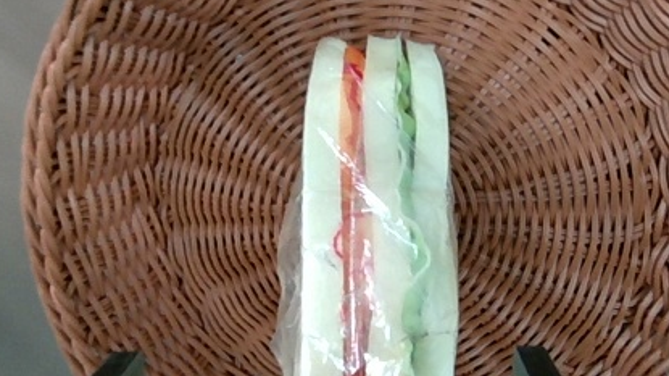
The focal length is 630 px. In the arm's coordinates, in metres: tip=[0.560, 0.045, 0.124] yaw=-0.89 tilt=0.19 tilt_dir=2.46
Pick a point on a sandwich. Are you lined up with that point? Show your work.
Sandwich: pixel (376, 281)
Where the gripper would land: (338, 299)
Offset right in the image ≈ 0.010 m
Offset up in the image ≈ 0.005 m
Image right, in the arm's axes = (cos(yaw), sin(yaw)) = (cos(-0.89), sin(-0.89)) = (0.629, -0.777)
Image up, in the arm's axes = (-sin(yaw), cos(yaw)) = (0.777, 0.629)
Move = offset right × image right + offset up × image up = 0.010 × (0.629, -0.777) + 0.005 × (0.777, 0.629) = (0.010, -0.005) m
Goal = tip + move = (0.560, 0.045) + (0.010, -0.005) = (0.570, 0.040) m
Length of the move = √(0.010² + (-0.005)²) = 0.011 m
Lined up (within 0.02 m)? 0.011 < 0.02, so yes
